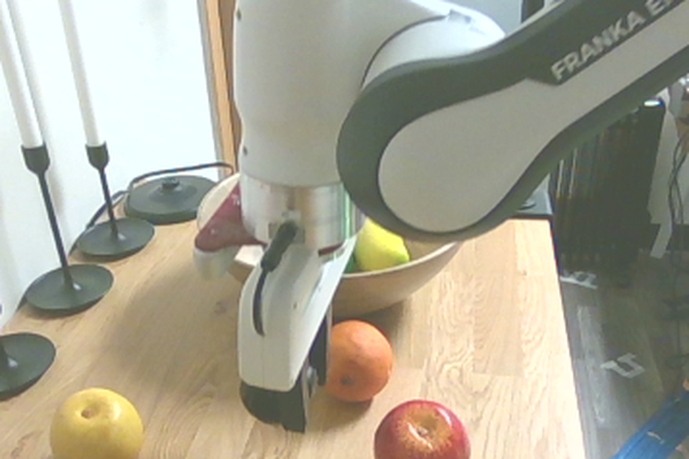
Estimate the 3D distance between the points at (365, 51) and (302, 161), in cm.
7.6
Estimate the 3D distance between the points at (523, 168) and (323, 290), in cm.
21.4
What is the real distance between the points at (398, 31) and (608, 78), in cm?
13.7
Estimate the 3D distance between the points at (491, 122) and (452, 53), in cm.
4.7
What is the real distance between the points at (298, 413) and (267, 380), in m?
0.116
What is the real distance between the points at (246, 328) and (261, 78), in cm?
15.4
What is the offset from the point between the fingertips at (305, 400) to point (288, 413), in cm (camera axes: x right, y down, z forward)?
-1.4, 0.5, -3.0
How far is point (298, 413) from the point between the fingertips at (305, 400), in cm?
3.5
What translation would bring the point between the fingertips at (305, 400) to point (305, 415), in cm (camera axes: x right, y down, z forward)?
0.0, 0.5, -3.5
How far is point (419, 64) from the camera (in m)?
0.376
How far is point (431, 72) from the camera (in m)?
0.361
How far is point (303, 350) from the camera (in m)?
0.516
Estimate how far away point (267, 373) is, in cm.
49.0
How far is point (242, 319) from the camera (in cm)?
47.9
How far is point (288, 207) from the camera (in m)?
0.488
